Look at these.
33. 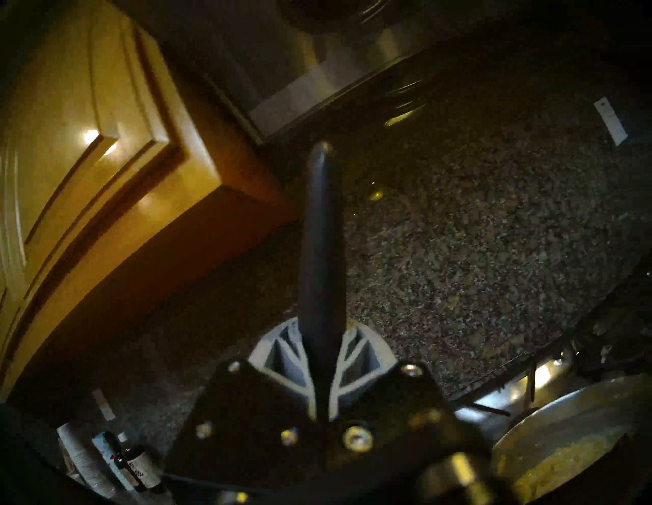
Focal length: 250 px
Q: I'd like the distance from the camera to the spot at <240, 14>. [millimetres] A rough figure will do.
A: approximately 263mm
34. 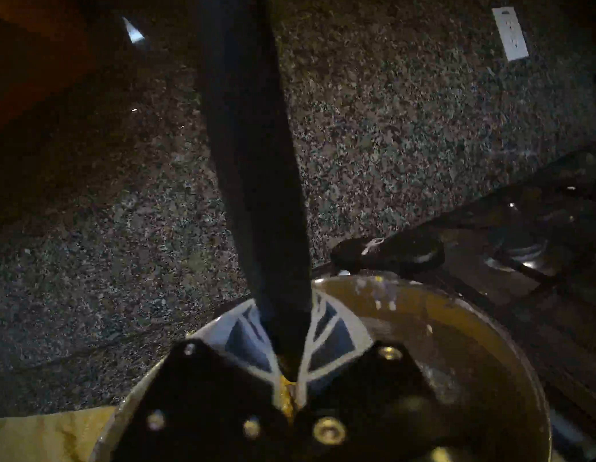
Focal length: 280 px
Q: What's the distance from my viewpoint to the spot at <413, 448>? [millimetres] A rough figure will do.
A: approximately 49mm
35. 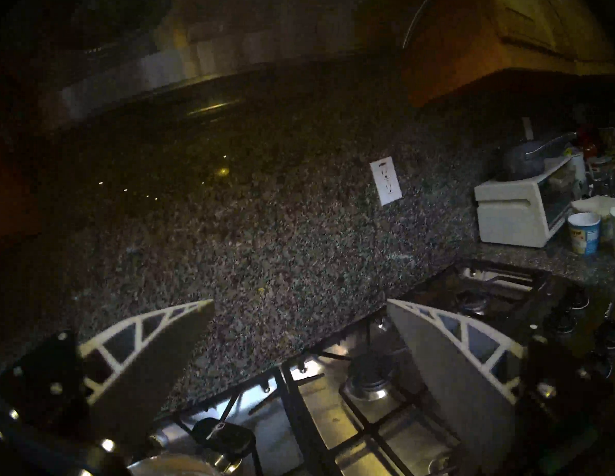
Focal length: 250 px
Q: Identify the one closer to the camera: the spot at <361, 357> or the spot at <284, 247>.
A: the spot at <361, 357>
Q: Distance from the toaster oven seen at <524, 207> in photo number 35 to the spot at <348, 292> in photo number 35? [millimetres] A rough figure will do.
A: approximately 529mm
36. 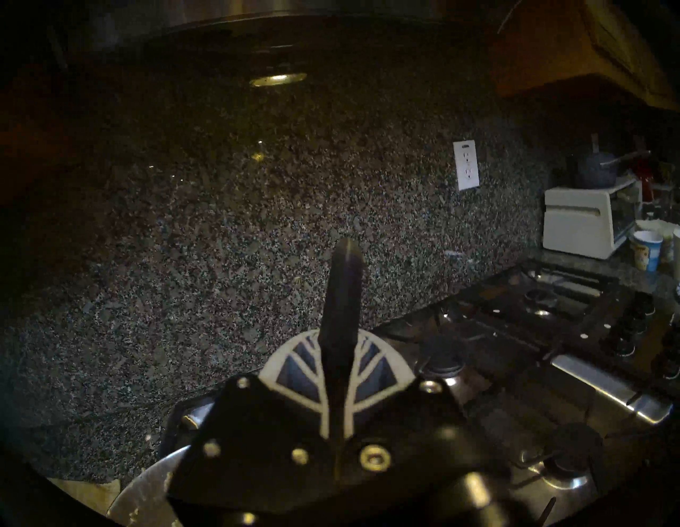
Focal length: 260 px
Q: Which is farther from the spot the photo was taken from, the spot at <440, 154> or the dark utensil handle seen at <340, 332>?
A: the spot at <440, 154>
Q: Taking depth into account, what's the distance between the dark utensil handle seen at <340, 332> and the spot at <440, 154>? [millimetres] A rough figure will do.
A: approximately 578mm
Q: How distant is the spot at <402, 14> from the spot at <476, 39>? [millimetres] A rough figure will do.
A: approximately 251mm
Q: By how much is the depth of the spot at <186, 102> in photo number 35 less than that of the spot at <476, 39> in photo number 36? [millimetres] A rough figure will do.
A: 68mm
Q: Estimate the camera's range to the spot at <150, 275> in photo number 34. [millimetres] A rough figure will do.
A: approximately 483mm
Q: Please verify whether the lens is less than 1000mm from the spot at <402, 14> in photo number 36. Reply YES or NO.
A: YES
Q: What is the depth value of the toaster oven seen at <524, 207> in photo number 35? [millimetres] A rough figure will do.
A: approximately 600mm
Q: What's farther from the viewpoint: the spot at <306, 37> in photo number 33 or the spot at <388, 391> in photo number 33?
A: the spot at <306, 37> in photo number 33
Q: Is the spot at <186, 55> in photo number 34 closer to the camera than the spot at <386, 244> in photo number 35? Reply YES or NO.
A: YES
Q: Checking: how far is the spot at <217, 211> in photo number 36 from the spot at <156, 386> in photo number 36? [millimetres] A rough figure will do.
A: approximately 357mm
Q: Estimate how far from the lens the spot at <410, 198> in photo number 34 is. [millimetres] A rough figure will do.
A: approximately 520mm
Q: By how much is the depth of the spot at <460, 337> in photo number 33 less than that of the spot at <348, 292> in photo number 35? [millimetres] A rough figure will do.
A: 175mm
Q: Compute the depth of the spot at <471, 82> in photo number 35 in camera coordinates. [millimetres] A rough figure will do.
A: approximately 483mm
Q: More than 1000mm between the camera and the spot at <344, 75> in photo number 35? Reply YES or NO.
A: NO
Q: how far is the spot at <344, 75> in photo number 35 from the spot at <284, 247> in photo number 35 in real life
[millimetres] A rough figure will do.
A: approximately 438mm
